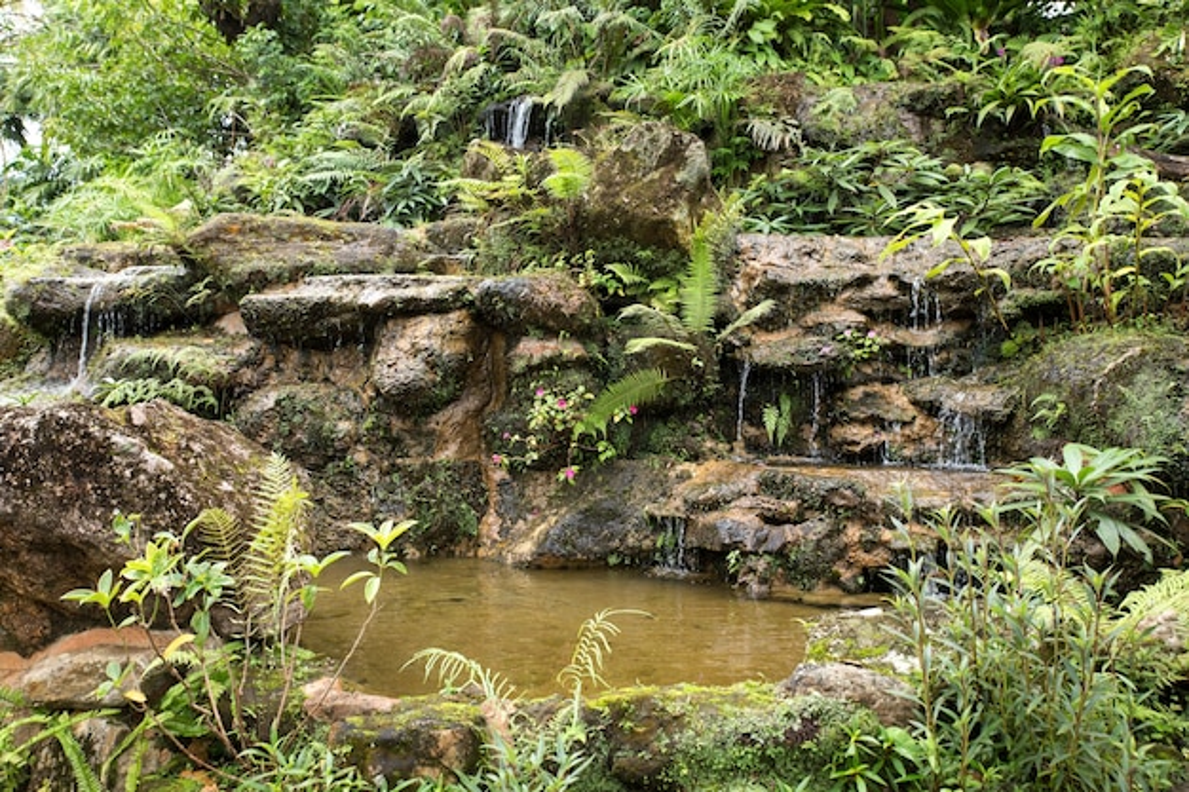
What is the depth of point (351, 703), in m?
2.58
